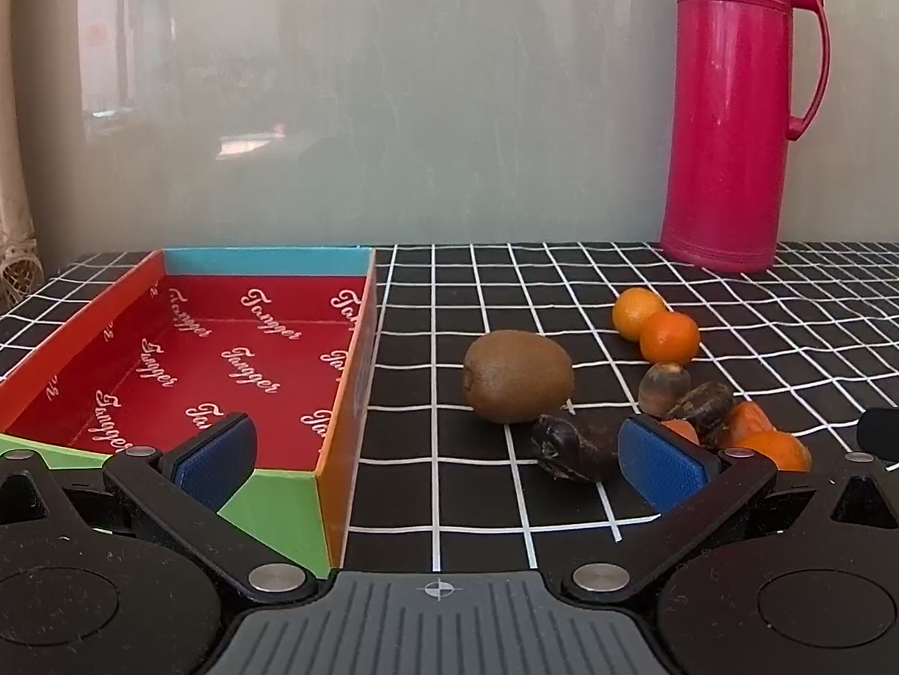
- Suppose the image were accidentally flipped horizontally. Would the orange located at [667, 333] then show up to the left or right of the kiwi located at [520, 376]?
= left
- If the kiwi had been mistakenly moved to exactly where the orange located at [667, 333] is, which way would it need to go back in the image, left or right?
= left
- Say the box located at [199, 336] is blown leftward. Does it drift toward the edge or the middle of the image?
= the edge
